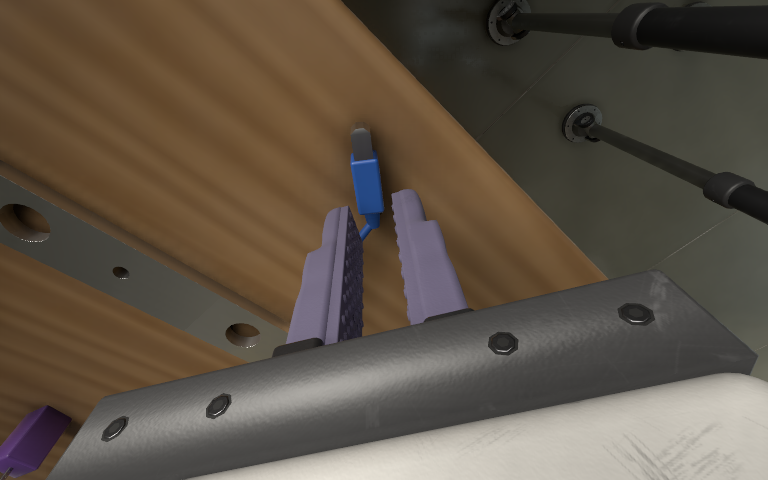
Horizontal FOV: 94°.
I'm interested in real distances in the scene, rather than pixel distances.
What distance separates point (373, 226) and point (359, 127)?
0.048 metres

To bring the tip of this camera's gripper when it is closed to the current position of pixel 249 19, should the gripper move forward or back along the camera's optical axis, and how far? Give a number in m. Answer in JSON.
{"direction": "back", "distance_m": 0.020}

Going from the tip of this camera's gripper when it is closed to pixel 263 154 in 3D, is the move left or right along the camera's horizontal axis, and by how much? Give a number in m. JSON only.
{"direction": "left", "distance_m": 0.051}

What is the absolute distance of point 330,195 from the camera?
0.173 meters

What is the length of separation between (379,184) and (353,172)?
0.013 m

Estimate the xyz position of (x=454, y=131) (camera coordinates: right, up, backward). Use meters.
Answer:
(0.032, 0.049, -0.160)

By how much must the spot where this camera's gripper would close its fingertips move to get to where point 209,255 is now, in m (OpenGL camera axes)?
(-0.088, -0.017, -0.034)

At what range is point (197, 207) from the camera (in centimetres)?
17.1

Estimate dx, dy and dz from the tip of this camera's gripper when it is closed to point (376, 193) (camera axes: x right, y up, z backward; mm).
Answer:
(0, 12, -6)

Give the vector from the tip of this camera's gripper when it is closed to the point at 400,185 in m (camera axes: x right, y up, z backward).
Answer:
(0.011, 0.017, -0.020)

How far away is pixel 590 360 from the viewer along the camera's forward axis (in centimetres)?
5.2

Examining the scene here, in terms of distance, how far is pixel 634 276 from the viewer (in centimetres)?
6.2

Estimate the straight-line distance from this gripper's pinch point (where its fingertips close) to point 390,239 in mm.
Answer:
38

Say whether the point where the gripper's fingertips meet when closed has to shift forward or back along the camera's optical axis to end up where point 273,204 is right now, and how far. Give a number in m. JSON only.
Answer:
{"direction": "forward", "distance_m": 0.021}

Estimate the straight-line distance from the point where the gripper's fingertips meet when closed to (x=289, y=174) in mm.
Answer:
48

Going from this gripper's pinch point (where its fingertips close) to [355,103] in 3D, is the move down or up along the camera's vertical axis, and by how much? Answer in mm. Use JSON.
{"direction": "up", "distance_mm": 49}

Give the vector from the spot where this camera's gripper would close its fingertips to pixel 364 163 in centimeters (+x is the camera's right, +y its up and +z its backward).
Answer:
(-0.5, 2.3, 0.2)

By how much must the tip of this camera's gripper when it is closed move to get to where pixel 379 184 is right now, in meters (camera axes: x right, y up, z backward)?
(0.001, 0.015, -0.004)

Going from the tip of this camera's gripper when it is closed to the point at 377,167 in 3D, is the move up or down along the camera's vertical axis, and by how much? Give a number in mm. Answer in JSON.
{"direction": "up", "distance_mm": 22}
